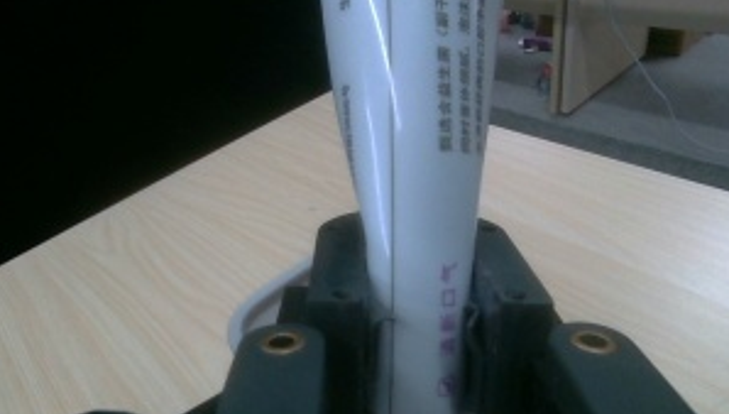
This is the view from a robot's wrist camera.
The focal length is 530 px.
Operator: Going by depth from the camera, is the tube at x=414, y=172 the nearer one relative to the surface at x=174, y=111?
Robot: yes
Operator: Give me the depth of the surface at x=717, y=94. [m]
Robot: I'd estimate 1.798 m.
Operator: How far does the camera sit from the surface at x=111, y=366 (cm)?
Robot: It's 36.6 cm away.
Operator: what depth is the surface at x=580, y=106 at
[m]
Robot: Maybe 1.880 m.
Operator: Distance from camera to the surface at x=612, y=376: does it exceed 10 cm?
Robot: no
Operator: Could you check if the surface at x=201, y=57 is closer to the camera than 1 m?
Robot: yes
